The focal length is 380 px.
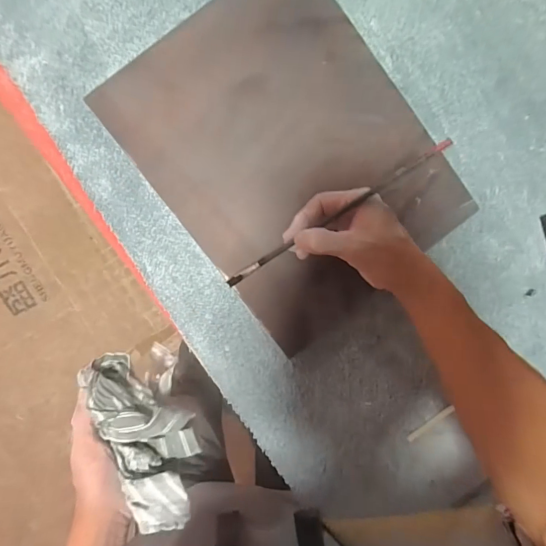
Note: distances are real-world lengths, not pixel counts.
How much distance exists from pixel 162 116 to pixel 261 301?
23.4cm

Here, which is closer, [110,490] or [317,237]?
[317,237]

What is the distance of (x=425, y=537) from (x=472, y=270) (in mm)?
344

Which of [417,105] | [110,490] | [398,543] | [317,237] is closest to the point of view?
[317,237]

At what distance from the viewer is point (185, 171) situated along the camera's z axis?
416mm

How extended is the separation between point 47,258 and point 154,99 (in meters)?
0.96

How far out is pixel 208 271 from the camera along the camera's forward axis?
0.45m

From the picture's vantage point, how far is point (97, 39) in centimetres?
41.0

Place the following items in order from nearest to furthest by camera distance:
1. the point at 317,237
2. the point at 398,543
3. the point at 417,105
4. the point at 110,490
the point at 317,237 < the point at 110,490 < the point at 417,105 < the point at 398,543

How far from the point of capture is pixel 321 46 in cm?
41.4

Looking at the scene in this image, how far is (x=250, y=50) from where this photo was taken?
0.40 metres

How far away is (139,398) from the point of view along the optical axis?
0.43m

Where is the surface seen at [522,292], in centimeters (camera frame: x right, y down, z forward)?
(31.4, 2.3, 49.2)

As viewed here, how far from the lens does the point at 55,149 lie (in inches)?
16.69

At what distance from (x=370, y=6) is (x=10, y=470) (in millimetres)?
1634

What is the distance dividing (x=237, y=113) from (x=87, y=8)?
0.21 metres

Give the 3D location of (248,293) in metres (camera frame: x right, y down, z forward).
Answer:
(-0.029, 0.022, 0.437)

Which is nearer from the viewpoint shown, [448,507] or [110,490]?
[110,490]

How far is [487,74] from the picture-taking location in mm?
458

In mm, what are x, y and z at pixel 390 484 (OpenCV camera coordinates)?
(149, 268, 503)

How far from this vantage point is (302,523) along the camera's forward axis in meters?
0.50

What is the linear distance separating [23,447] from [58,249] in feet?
2.24

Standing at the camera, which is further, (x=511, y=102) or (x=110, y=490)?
(x=511, y=102)
